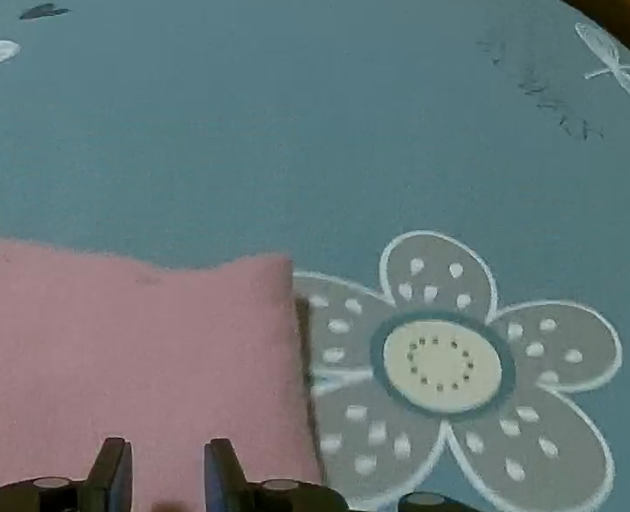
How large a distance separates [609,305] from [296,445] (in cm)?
16.3

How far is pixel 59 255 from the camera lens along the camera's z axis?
254mm

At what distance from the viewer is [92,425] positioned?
190 mm

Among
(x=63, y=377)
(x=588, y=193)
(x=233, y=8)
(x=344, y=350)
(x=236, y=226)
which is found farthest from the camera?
(x=233, y=8)

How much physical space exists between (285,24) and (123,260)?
268 millimetres

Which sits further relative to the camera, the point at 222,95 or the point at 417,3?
the point at 417,3

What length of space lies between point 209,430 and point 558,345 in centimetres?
14.7

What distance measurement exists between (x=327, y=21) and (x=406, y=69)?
0.277ft

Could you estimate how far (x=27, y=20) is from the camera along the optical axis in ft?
1.474

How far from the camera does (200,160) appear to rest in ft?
1.055

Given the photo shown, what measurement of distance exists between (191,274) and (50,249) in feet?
0.213

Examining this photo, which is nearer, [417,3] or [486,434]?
[486,434]

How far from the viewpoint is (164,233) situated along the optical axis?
0.281 metres

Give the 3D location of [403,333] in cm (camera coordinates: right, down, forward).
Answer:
(3.5, 2.9, 25.4)

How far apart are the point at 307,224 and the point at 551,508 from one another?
6.27 inches

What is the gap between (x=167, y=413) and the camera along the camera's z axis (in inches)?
7.73

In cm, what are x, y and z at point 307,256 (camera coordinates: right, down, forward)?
(-0.3, 0.0, 28.0)

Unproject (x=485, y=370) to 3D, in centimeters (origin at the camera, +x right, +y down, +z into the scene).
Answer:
(6.6, 4.2, 24.3)

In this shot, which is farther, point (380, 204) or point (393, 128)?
point (393, 128)

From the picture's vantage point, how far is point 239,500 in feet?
0.333

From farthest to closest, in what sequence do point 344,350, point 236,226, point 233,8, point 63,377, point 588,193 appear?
point 233,8
point 588,193
point 236,226
point 344,350
point 63,377

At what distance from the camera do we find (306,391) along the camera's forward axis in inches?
9.01

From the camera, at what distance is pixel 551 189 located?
1.092ft
